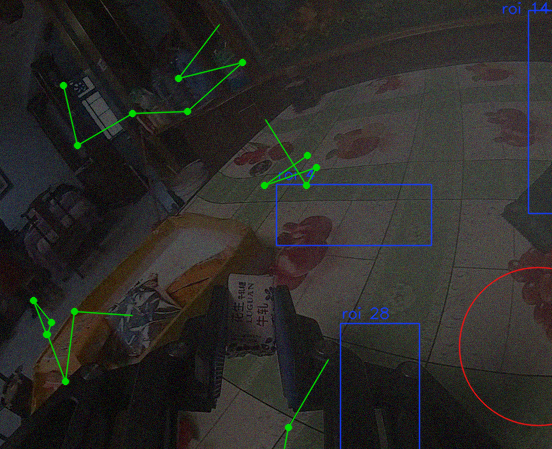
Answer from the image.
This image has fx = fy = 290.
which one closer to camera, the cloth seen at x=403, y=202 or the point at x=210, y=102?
Going with the cloth seen at x=403, y=202.
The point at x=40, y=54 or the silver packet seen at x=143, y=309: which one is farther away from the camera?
I think the point at x=40, y=54.
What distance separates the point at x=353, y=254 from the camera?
Estimated at 221 mm.
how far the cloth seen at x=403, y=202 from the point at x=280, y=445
Around 208 mm.
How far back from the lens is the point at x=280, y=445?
131 mm, roughly.
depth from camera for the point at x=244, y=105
Depth: 1393 mm.
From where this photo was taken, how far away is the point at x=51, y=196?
Around 2403 mm.
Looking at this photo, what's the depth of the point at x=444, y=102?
That's 318 mm.
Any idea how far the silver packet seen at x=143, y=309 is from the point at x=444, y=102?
Roughly 429 mm in a straight line.
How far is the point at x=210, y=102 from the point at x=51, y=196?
Approximately 2314 mm.
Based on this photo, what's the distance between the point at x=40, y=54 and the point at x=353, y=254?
About 4086 mm apart.
